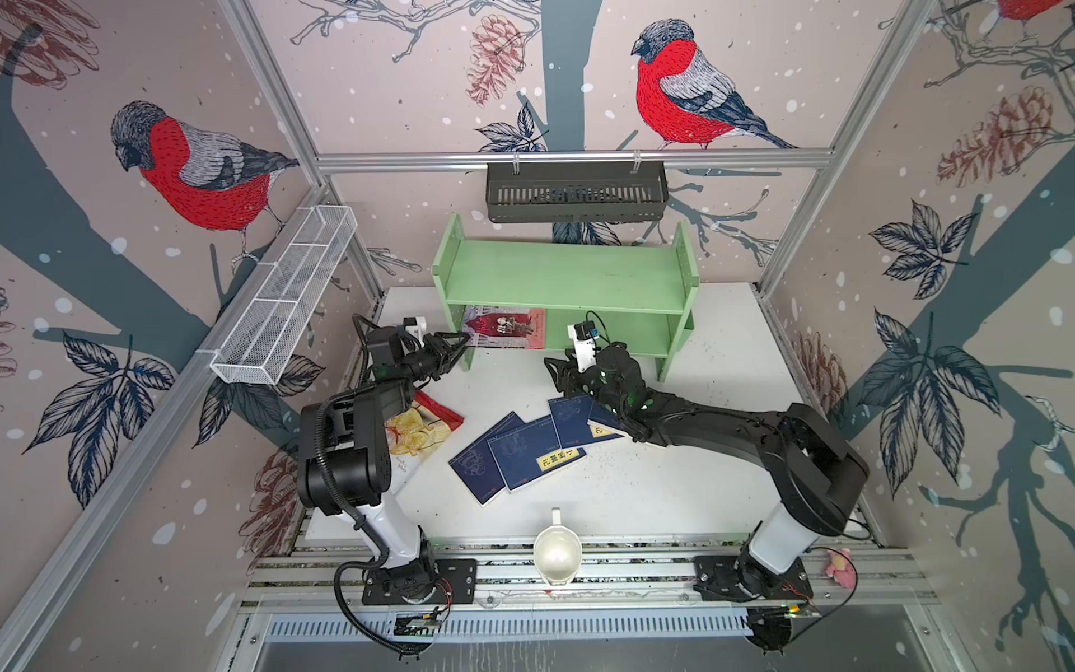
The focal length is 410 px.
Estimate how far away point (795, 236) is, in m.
1.105
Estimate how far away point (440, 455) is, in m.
0.901
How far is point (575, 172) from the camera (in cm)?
94.7
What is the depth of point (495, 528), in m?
0.830
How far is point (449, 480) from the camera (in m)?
0.867
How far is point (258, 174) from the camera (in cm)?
80.0
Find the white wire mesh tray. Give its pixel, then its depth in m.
(269, 323), 0.744 m
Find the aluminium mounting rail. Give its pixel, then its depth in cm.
(841, 578), 72.9 cm
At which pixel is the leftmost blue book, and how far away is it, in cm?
(476, 466), 87.6 cm
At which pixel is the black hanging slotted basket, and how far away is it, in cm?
(517, 191), 95.3 cm
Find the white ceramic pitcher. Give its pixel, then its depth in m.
(557, 549), 0.766 m
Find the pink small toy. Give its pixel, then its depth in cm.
(839, 567), 73.8 cm
